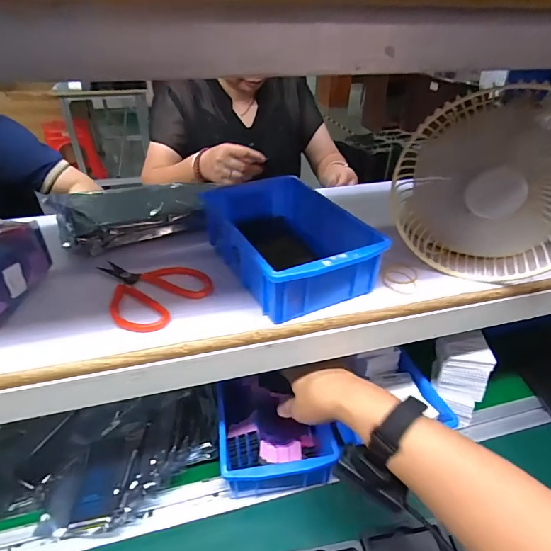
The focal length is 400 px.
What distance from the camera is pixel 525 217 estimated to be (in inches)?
17.49

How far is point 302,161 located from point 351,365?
2.290 feet

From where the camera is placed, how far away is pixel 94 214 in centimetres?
49.7

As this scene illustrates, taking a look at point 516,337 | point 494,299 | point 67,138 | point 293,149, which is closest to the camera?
point 494,299

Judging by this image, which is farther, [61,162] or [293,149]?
[293,149]

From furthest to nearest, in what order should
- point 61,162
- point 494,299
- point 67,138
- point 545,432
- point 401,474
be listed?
point 67,138
point 61,162
point 545,432
point 494,299
point 401,474

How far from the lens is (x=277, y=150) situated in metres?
1.026

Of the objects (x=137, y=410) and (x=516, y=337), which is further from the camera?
(x=516, y=337)

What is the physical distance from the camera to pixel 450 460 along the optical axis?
329mm

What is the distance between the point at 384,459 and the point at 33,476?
409 mm

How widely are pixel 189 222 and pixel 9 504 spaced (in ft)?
1.264

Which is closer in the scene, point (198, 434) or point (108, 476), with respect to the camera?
point (108, 476)

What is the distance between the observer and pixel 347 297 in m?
0.408

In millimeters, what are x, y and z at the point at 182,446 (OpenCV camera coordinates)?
(-114, 209, 487)

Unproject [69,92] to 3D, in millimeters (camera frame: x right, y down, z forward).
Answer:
(-1179, -1049, 2283)

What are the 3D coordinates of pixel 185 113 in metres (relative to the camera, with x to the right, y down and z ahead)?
(-0.209, -0.377, 0.928)

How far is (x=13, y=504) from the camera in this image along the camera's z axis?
0.455m

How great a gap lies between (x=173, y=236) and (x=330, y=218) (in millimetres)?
195

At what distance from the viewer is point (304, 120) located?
1.028 meters

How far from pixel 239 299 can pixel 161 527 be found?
277 millimetres

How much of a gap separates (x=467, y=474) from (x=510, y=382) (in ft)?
1.295

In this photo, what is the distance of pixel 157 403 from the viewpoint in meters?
0.529

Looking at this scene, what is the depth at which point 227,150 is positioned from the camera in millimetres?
716
